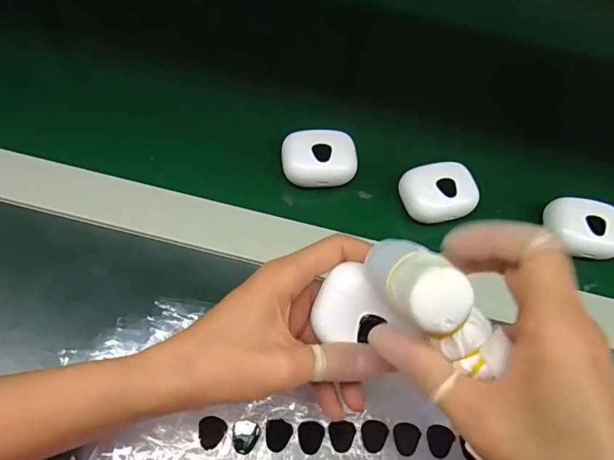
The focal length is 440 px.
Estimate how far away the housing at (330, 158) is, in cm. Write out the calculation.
Opposite edges: (281, 159), (357, 159)
Actual span: about 6.1 cm
Span in pixels = 357 - 281 = 76 px
Depth = focal length * actual span / span in pixels = 440 * 6.1 / 76 = 35.3 cm
